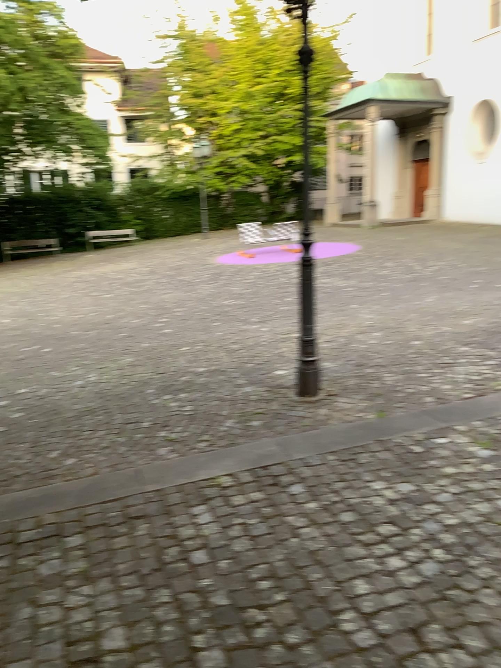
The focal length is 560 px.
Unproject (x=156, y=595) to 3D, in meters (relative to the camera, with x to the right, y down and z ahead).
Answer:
(-0.38, 1.04, 2.20)

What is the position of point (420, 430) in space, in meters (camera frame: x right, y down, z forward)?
(1.07, 0.63, 3.54)

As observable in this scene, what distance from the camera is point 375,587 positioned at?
2.14m

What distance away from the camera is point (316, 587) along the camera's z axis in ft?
7.11

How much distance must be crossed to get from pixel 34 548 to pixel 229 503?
936mm

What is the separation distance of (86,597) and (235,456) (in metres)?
1.37

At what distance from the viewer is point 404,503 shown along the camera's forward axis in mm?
2701

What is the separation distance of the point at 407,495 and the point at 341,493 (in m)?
0.32

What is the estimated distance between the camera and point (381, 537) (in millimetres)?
2453

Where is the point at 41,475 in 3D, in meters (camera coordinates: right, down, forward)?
(-1.36, 0.93, 3.62)

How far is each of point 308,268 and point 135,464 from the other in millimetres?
1962

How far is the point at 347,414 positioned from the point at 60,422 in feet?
7.41

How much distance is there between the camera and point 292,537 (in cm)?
250

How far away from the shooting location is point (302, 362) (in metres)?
4.53

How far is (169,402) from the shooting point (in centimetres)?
470

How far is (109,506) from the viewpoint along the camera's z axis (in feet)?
9.44

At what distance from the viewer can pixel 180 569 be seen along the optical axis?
2346 mm

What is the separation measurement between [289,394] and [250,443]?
1.05 meters
